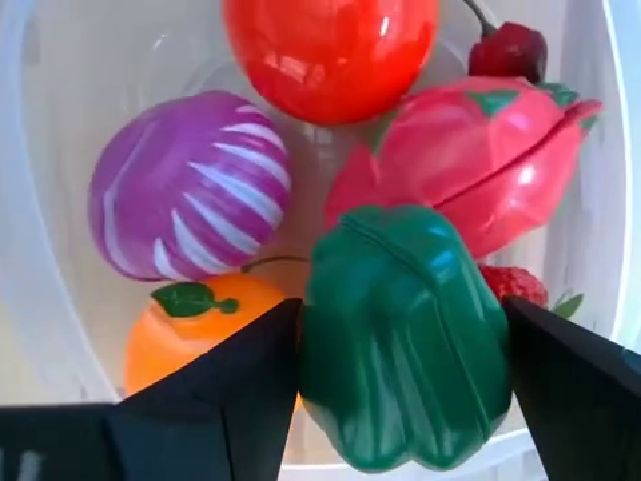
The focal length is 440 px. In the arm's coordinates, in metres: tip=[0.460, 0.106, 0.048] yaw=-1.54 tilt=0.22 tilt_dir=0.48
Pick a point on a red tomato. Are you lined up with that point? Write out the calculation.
Red tomato: pixel (329, 55)
Spot straight below the gripper: (408, 315)
Offset right in the image ≈ -0.020 m
Offset up in the image ≈ 0.063 m
Image right, in the arm's axes = (cos(yaw), sin(yaw)) = (cos(-1.54), sin(-1.54)) = (0.031, -1.000)
Image up, in the arm's axes = (-sin(yaw), cos(yaw)) = (1.000, 0.031)
Move = offset right * image right + offset up * image up = -0.020 * (0.031, -1.000) + 0.063 * (1.000, 0.031) = (0.062, 0.022) m
Goal = tip + move = (0.460, 0.106) + (0.062, 0.022) = (0.522, 0.128) m
Length of the move = sqrt(0.062^2 + 0.022^2) = 0.066 m
Lined up (within 0.02 m)? 0.066 >= 0.02, so no
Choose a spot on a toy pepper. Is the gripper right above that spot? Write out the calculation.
Toy pepper: pixel (398, 336)
Spot straight below the gripper: (408, 315)
Offset right in the image ≈ -0.002 m
Offset up in the image ≈ 0.006 m (as if seen from straight overhead; perspective puts the point's pixel below the landing spot)
Image right, in the arm's axes = (cos(yaw), sin(yaw)) = (cos(-1.54), sin(-1.54)) = (0.031, -1.000)
Image up, in the arm's axes = (-sin(yaw), cos(yaw)) = (1.000, 0.031)
Move = offset right * image right + offset up * image up = -0.002 * (0.031, -1.000) + 0.006 * (1.000, 0.031) = (0.006, 0.002) m
Goal = tip + move = (0.460, 0.106) + (0.006, 0.002) = (0.466, 0.108) m
Length of the move = sqrt(0.006^2 + 0.002^2) = 0.006 m
Lined up (within 0.02 m)? 0.006 < 0.02, so yes
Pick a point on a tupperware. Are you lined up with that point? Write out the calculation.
Tupperware: pixel (638, 161)
Spot straight below the gripper: (408, 315)
Offset right in the image ≈ 0.077 m
Offset up in the image ≈ 0.041 m
Image right, in the arm's axes = (cos(yaw), sin(yaw)) = (cos(-1.54), sin(-1.54)) = (0.031, -1.000)
Image up, in the arm's axes = (-sin(yaw), cos(yaw)) = (1.000, 0.031)
Move = offset right * image right + offset up * image up = 0.077 * (0.031, -1.000) + 0.041 * (1.000, 0.031) = (0.043, -0.076) m
Goal = tip + move = (0.460, 0.106) + (0.043, -0.076) = (0.503, 0.030) m
Length of the move = sqrt(0.043^2 + (-0.076)^2) = 0.087 m
Lined up (within 0.02 m)? 0.087 >= 0.02, so no
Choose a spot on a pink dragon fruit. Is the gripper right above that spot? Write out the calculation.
Pink dragon fruit: pixel (465, 161)
Spot straight below the gripper: (408, 315)
Offset right in the image ≈ 0.013 m
Offset up in the image ≈ 0.039 m
Image right, in the arm's axes = (cos(yaw), sin(yaw)) = (cos(-1.54), sin(-1.54)) = (0.031, -1.000)
Image up, in the arm's axes = (-sin(yaw), cos(yaw)) = (1.000, 0.031)
Move = offset right * image right + offset up * image up = 0.013 * (0.031, -1.000) + 0.039 * (1.000, 0.031) = (0.039, -0.012) m
Goal = tip + move = (0.460, 0.106) + (0.039, -0.012) = (0.499, 0.094) m
Length of the move = sqrt(0.039^2 + (-0.012)^2) = 0.041 m
Lined up (within 0.02 m)? 0.041 >= 0.02, so no
